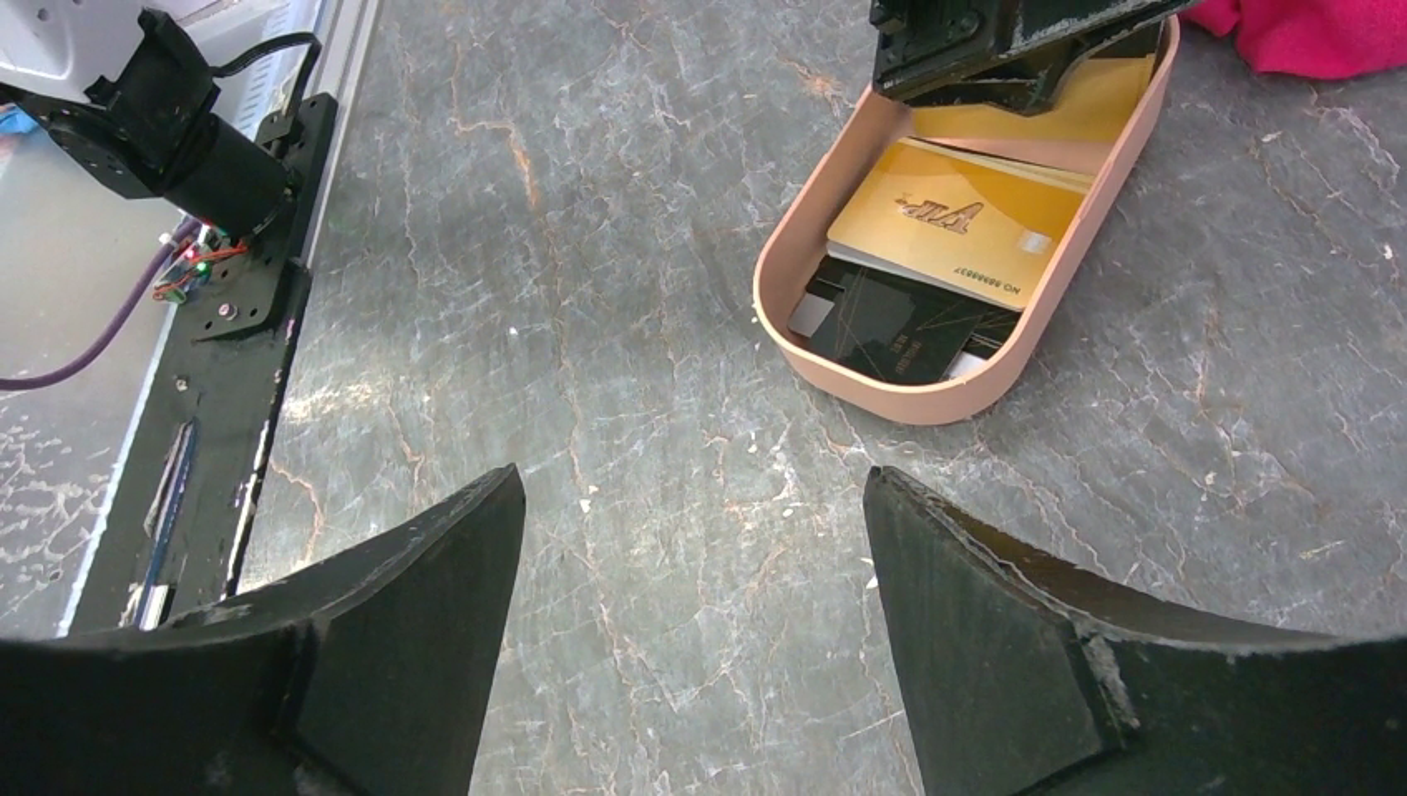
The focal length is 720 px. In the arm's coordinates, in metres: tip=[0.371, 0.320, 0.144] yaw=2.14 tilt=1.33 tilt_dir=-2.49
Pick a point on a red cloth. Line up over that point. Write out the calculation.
Red cloth: pixel (1331, 40)
Where the gripper would land: (815, 589)
Gap right in the picture: about 0.203 m
Gap up in the picture: about 0.179 m
Picture right, in the arm's axes = (cos(yaw), sin(yaw)) = (cos(2.14), sin(2.14)) = (-0.539, 0.842)
Picture up, in the arm's axes = (-sin(yaw), cos(yaw)) = (-0.842, -0.539)
Move = gap right * picture right + gap up * picture up = 0.203 * (-0.539, 0.842) + 0.179 * (-0.842, -0.539) = (-0.260, 0.074) m
Goal = tip + move = (0.371, 0.320) + (-0.260, 0.074) = (0.111, 0.394) m
Distance to move = sqrt((-0.260)^2 + 0.074^2) = 0.270 m
Already lined up (within 0.02 m)? 0.270 >= 0.02, so no
